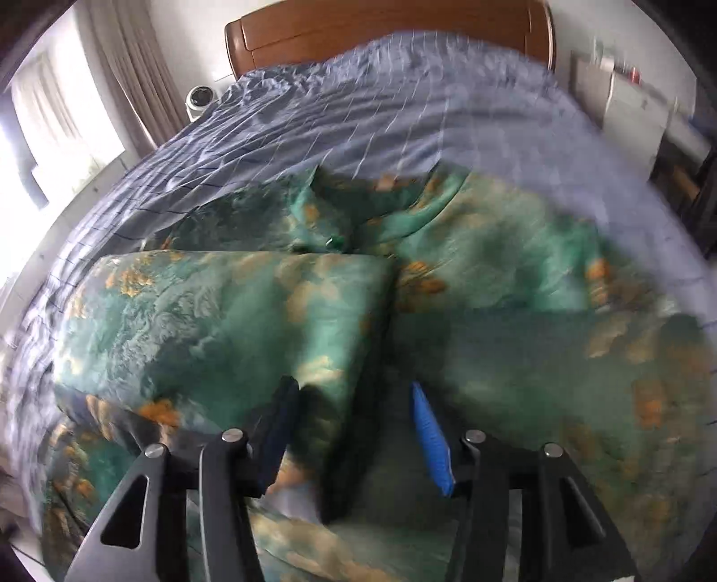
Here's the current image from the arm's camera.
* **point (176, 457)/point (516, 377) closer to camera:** point (176, 457)
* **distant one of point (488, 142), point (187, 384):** point (488, 142)
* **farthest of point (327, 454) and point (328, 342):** point (328, 342)
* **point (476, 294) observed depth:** 14.6 centimeters
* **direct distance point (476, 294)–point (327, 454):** 11.5 centimeters
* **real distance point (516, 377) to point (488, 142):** 36.9 centimeters
